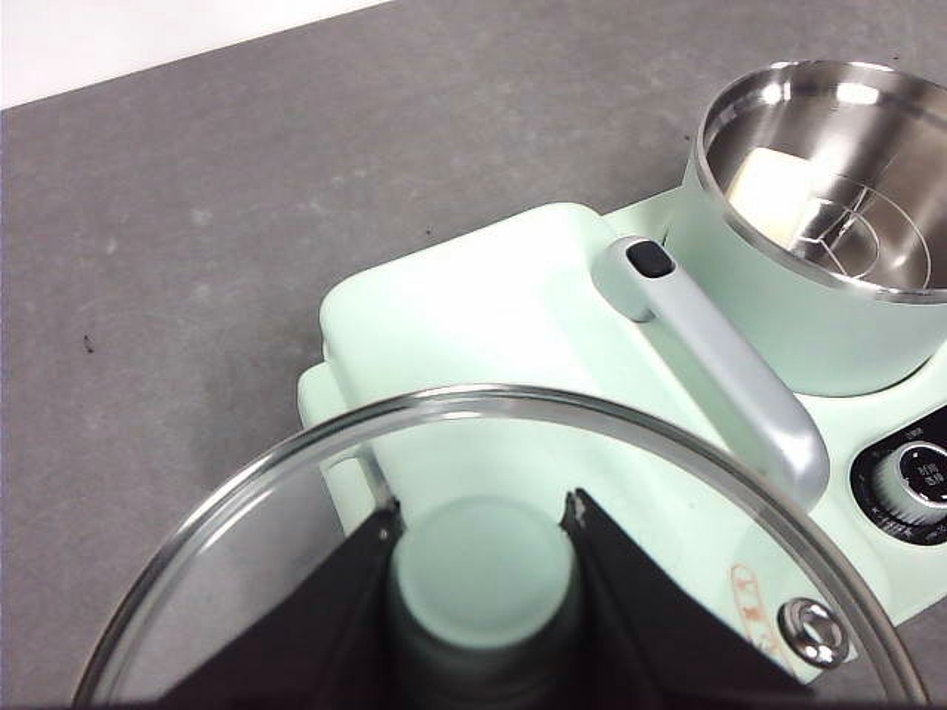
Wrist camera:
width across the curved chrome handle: 3 centimetres.
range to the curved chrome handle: 26 centimetres.
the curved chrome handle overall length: 14 centimetres.
